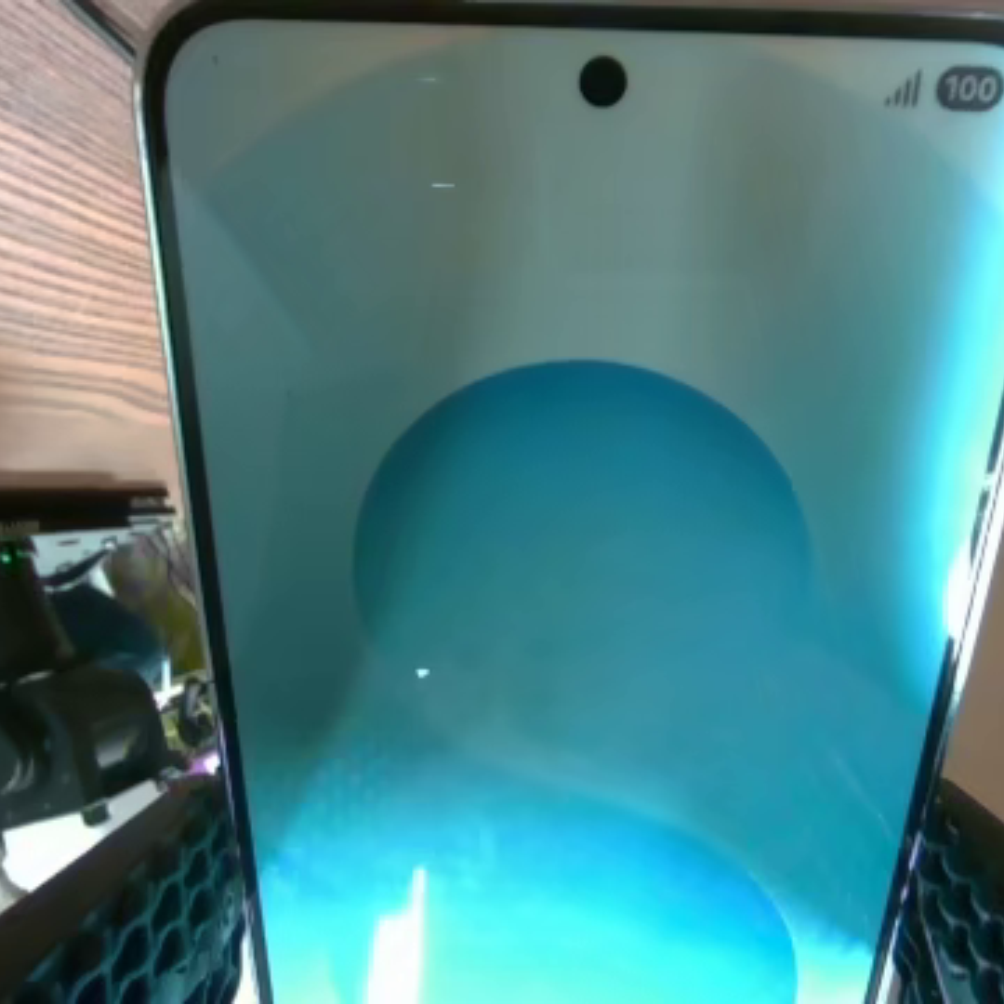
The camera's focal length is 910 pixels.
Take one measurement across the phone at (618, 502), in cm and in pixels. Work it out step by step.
Real size ≈ 7.0 cm
Opposite edges: (188, 502), (1002, 502)
Apparent size = 1002 - 188 = 814 px
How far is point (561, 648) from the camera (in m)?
0.082
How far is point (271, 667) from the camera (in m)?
0.083
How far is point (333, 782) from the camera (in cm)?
8.7
